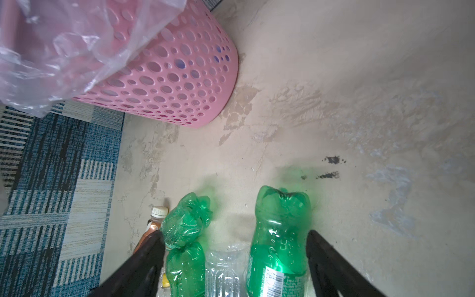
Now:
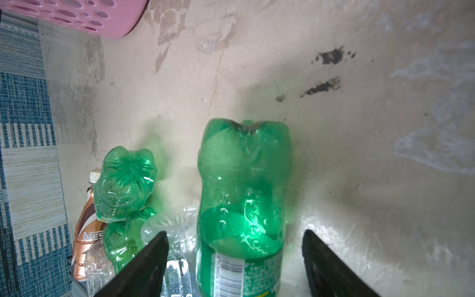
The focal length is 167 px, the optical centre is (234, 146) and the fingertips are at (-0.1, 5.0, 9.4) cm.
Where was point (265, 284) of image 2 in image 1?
[295, 295]
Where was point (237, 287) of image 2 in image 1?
[278, 292]
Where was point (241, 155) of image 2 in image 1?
[283, 210]
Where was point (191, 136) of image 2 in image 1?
[240, 191]
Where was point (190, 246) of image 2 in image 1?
[239, 269]
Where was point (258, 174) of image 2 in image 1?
[292, 222]
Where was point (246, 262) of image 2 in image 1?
[284, 275]
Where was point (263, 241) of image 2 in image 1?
[294, 264]
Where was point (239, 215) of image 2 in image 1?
[280, 246]
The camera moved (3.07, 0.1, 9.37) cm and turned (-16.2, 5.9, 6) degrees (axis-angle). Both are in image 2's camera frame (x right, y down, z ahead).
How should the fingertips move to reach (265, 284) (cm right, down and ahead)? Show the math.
In image 1: (295, 295)
Lens distortion: small
Corrected for the turn = (295, 295) rotated by (16.2, -5.9, -6) degrees = (278, 218)
Parallax in y = 218 - 284 = -66 px
Pixels from centre = 218 - 146 = 72 px
Depth = (focal length * move down - pixels from centre * move ahead) / parallax = (167 * 0.1 - 72 * 9.37) / (-66) = (16.7 - 674.64) / (-66) = -657.94 / (-66) = 10.0 cm
Right of the camera: about 1.9 cm
Down from the camera: about 7.7 cm
From the fingertips = (right, down, depth) - fingertips = (1.9, 7.7, 10.0) - (-0.1, 5.0, 9.4) = (2.0, 2.7, 0.6) cm
If I closed now, would that point be between the fingertips? no
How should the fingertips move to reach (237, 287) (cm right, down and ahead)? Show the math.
In image 1: (278, 292)
Lens distortion: small, but non-square pixels can throw off triangulation
Depth: about 9.1 cm
Right of the camera: about 0.2 cm
Down from the camera: about 7.2 cm
From the fingertips = (right, down, depth) - fingertips = (0.2, 7.2, 9.1) - (-0.1, 5.0, 9.4) = (0.3, 2.2, -0.3) cm
If I closed now, would that point be between the fingertips? maybe
